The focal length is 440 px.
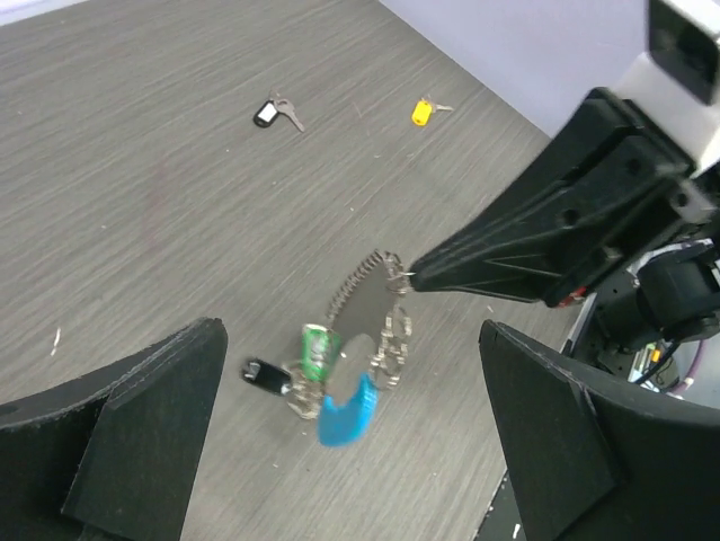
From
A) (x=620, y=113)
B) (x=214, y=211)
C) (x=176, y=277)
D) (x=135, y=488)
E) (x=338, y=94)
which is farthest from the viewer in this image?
(x=338, y=94)

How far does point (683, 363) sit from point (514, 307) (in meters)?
0.249

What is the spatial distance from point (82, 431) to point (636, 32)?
0.751 m

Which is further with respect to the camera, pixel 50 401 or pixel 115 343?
pixel 115 343

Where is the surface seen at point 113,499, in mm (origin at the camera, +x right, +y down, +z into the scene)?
(-46, 43, 81)

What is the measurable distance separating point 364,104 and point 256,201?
22.9 centimetres

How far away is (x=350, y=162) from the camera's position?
53.9 cm

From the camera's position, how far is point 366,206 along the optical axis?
0.514 metres

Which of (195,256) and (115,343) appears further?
(195,256)

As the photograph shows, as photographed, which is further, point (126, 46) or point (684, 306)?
point (126, 46)

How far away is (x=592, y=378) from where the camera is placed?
3.55 inches

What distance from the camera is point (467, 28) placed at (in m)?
0.704

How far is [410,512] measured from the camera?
373 millimetres

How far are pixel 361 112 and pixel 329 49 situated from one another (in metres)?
0.122

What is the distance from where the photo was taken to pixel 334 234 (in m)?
0.481

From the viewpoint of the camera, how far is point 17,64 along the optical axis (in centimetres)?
45.3

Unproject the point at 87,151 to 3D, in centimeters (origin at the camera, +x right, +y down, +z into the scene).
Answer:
(-26.9, -11.7, 43.4)

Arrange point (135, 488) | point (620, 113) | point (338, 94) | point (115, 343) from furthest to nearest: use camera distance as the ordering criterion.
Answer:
point (338, 94), point (115, 343), point (620, 113), point (135, 488)

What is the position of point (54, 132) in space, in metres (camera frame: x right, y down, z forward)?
(-0.301, -0.136, 0.433)

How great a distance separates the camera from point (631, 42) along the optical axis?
0.599m

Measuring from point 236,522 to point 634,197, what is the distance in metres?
0.338

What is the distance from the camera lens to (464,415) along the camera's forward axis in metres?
0.431

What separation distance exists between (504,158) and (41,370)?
596 millimetres
